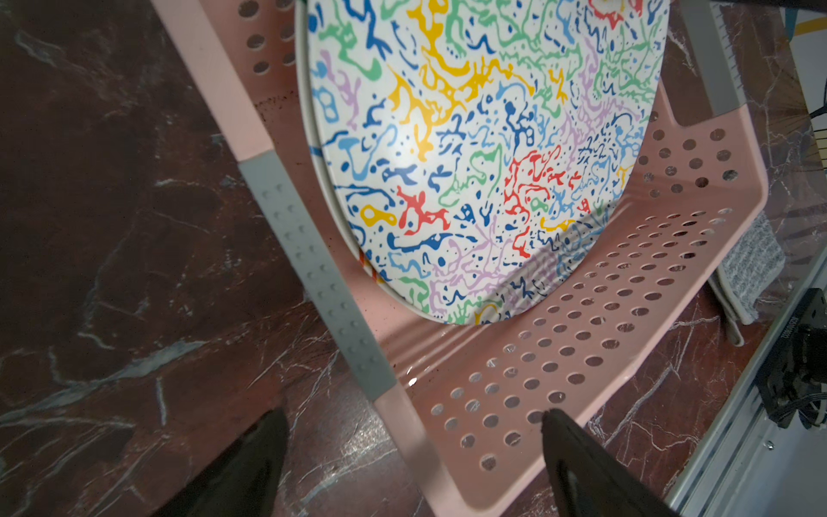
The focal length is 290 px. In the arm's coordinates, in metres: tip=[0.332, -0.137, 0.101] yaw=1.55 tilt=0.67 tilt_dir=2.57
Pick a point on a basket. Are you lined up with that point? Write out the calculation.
Basket: pixel (209, 63)
Spot straight below the gripper: (409, 416)
Offset right in the picture ≈ -0.061 m
Offset up in the picture ≈ 0.101 m
Picture right, in the arm's axes = (cos(yaw), sin(yaw)) = (cos(1.55), sin(1.55)) = (0.021, 1.000)
Picture up, in the arm's axes = (-sin(yaw), cos(yaw)) = (-1.000, 0.021)
Move = offset right × picture right + offset up × picture up = -0.061 × (0.021, 1.000) + 0.101 × (-1.000, 0.021) = (-0.102, -0.059) m
New position = tip + move = (0.332, -0.137) + (-0.102, -0.059) = (0.230, -0.196) m
Length of the move = √((-0.102)² + (-0.059)²) = 0.118 m
Lined up (within 0.02 m)? 0.118 ≥ 0.02, so no
